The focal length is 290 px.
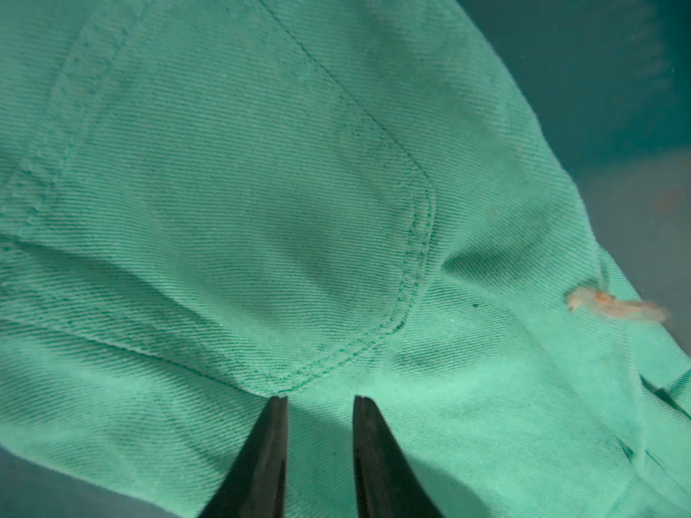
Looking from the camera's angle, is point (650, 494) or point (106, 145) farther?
point (650, 494)

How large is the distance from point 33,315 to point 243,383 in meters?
0.07

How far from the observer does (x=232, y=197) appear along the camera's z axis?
102 millimetres

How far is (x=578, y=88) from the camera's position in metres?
0.14

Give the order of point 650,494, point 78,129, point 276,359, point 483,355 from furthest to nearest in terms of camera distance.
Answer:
point 650,494
point 483,355
point 276,359
point 78,129

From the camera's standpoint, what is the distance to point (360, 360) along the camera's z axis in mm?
130

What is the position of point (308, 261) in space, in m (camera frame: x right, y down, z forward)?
(-0.015, 0.001, 0.114)

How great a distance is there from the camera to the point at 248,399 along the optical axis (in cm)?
11.8

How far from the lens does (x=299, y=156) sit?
0.10 metres

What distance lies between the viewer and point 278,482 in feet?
0.27

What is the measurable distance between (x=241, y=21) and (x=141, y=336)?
10.4 cm

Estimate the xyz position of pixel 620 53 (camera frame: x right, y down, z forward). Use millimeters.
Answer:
(131, -92, 147)

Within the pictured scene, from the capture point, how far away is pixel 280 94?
9.7 cm

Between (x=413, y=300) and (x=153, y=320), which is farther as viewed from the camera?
(x=413, y=300)

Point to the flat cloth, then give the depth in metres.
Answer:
[226, 225], 0.102 metres

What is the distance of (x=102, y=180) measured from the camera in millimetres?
86

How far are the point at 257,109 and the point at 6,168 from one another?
0.08 m

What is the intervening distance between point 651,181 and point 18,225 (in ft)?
0.93
